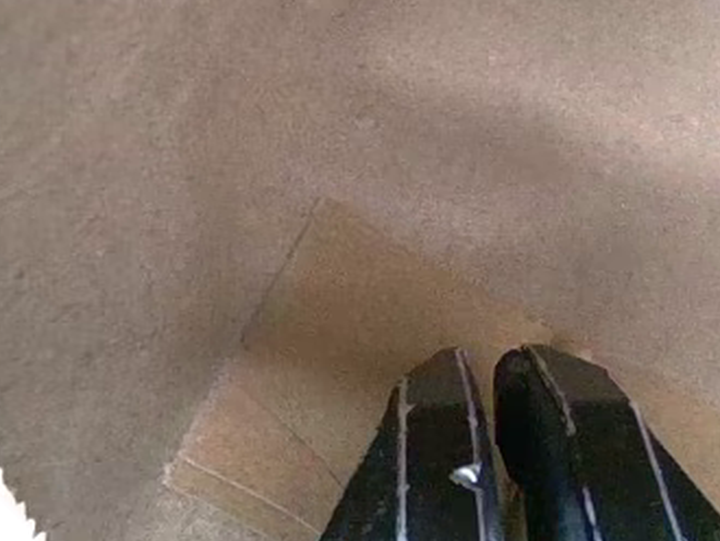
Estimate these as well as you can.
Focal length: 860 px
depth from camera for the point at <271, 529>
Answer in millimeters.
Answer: 89 mm.
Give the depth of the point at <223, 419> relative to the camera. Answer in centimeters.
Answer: 9.2 cm.
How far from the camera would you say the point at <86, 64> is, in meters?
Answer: 0.070 m.
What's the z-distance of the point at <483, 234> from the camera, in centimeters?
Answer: 10.9 cm.
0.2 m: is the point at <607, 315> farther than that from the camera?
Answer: Nope.
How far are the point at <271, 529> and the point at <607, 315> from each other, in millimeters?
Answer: 51 mm.
